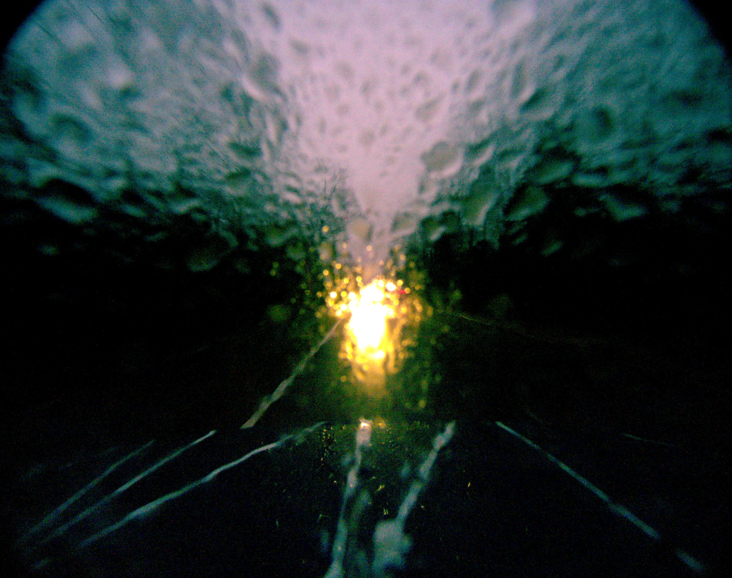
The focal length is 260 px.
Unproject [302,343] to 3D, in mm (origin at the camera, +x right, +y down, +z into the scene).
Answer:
(-2140, 1700, 8480)

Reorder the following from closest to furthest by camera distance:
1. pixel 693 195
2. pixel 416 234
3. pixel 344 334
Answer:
pixel 344 334 < pixel 693 195 < pixel 416 234

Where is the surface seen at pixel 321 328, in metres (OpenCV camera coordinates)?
(-2.07, 1.66, 11.67)

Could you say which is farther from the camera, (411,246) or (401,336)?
(411,246)

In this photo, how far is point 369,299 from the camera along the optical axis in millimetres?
27489

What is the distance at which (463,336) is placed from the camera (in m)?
8.89

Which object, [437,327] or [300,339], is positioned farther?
[437,327]

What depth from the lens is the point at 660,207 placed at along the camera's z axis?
11424mm

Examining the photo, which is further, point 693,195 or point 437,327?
point 693,195

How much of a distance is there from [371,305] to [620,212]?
2011 centimetres

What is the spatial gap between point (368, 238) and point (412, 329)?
3279 cm

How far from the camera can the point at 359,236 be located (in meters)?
44.3

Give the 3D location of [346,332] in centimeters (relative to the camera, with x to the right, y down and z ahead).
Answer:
(-83, 161, 1019)

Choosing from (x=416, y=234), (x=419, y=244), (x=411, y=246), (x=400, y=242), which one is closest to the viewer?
(x=400, y=242)

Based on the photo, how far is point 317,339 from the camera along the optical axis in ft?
29.8

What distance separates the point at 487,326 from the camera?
11.4m

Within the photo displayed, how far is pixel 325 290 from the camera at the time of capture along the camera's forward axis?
218ft

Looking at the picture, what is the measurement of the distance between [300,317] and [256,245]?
391 inches

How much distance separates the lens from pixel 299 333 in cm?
1075

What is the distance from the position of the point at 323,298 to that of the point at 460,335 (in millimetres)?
43470

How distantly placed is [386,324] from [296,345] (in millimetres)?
5138

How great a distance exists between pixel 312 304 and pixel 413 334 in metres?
34.4

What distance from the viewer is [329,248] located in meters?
34.9
